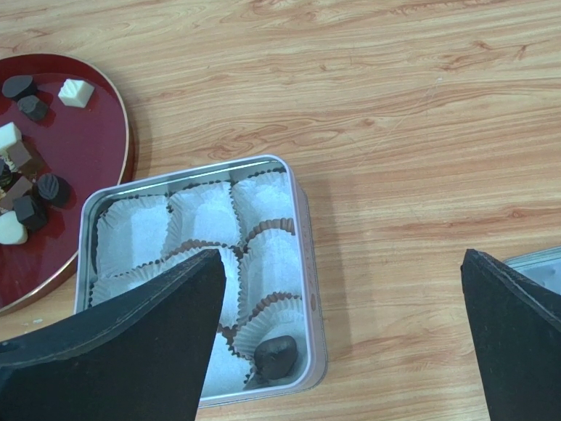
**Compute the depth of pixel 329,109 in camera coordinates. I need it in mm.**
Its depth is about 459 millimetres.

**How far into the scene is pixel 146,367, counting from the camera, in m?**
That's 0.097 metres.

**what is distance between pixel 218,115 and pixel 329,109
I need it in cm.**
Just about 11.6 centimetres.

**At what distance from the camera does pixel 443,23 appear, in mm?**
Depth: 464 millimetres.

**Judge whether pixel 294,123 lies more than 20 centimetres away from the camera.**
Yep

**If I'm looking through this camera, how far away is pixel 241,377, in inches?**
Around 13.9 inches.

